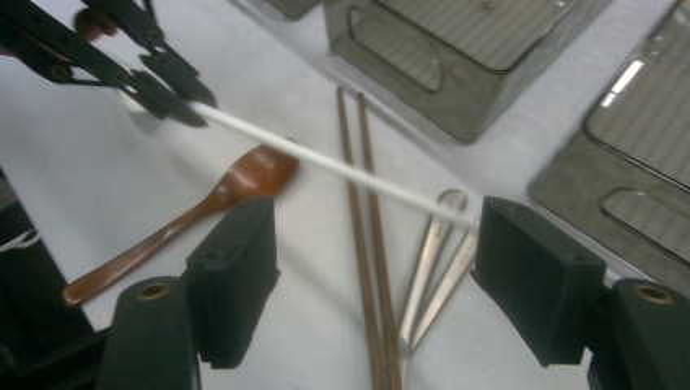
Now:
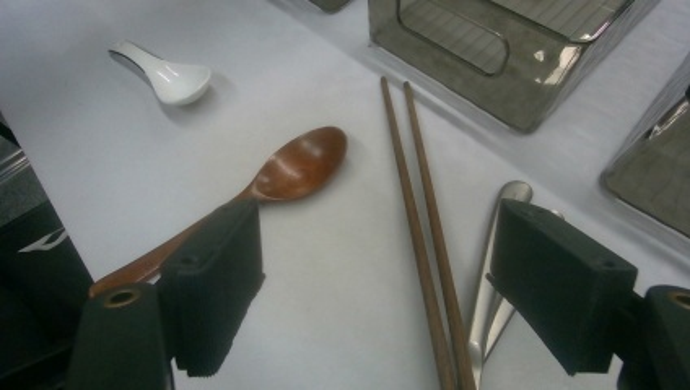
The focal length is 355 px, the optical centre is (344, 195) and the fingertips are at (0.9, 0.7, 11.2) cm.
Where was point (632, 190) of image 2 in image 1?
[553, 199]
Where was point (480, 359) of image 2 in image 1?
[408, 351]
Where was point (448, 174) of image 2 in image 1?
[392, 183]
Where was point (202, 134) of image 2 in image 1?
[169, 142]
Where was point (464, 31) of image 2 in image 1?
[407, 51]
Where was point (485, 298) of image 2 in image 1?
[417, 296]
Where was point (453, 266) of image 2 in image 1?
[389, 268]
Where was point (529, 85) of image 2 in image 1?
[464, 103]
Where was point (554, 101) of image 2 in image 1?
[487, 117]
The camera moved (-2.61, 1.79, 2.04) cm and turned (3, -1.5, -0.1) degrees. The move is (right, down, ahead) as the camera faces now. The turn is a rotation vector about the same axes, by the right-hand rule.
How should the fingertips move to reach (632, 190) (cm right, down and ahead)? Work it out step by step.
Same point in image 1: (553, 199)
Lens distortion: small
Corrected for the turn = (553, 199) rotated by (-3, 1.5, 0.1) degrees = (566, 218)
Shift in x = 566 - 632 = -66 px
Pixels from centre = 566 - 344 = 222 px
Depth = (focal length * move right - pixels from centre * move ahead) / shift = (355 * (-2.61) - 222 * 2.04) / (-66) = (-926.55 - 452.88) / (-66) = -1379.43 / (-66) = 20.9 cm
Right of the camera ~ 17.1 cm
Down from the camera ~ -0.2 cm
Offset = (right, down, depth) - fingertips = (17.1, -0.2, 20.9) - (0.9, 0.7, 11.2) = (16.2, -0.9, 9.7) cm
Between the fingers? no
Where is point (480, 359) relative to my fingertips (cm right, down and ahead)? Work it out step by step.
Same point in image 1: (408, 351)
Lens distortion: small
Corrected for the turn = (408, 351) rotated by (-3, 1.5, 0.1) degrees = (419, 375)
Shift in x = 419 - 480 = -61 px
Pixels from centre = 419 - 344 = 75 px
Depth = (focal length * move right - pixels from centre * move ahead) / shift = (355 * (-2.61) - 75 * 2.04) / (-61) = (-926.55 - 153) / (-61) = -1079.55 / (-61) = 17.7 cm
Right of the camera ~ 6.9 cm
Down from the camera ~ 8.3 cm
Offset = (right, down, depth) - fingertips = (6.9, 8.3, 17.7) - (0.9, 0.7, 11.2) = (6.0, 7.6, 6.5) cm
Between the fingers? no
